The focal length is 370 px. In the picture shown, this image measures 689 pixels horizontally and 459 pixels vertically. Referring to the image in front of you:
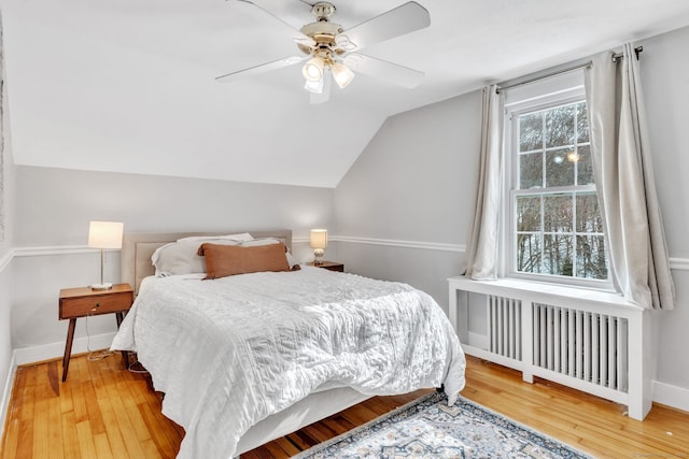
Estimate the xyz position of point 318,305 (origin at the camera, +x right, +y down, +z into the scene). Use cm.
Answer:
(-15, 43, 208)

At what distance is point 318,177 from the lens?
4629 millimetres

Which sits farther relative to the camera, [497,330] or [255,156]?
[255,156]

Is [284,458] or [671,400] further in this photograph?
[671,400]

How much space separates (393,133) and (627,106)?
2.18 meters

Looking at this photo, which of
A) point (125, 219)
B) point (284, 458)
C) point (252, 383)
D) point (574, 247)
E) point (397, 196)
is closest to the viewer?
point (252, 383)

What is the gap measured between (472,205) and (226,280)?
7.12ft

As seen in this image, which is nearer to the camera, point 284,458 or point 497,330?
point 284,458

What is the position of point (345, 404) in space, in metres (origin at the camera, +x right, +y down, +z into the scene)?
(0.00, 0.96, 2.01)

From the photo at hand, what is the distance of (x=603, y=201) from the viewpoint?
8.16 feet

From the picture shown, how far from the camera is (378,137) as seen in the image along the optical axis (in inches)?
170

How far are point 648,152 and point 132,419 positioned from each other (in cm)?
354

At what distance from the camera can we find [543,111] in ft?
9.81

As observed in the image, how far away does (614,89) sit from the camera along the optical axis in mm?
2439

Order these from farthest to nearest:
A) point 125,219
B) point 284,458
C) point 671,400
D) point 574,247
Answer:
point 125,219
point 574,247
point 671,400
point 284,458

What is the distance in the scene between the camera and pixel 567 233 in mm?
2861

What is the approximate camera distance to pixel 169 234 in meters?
3.53

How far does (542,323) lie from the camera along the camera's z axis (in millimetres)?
2682

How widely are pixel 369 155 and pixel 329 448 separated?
128 inches

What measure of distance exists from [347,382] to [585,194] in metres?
2.24

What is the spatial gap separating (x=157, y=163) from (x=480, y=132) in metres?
2.93

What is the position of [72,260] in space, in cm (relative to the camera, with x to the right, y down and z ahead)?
(-232, 27, 315)

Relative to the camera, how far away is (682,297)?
2297mm
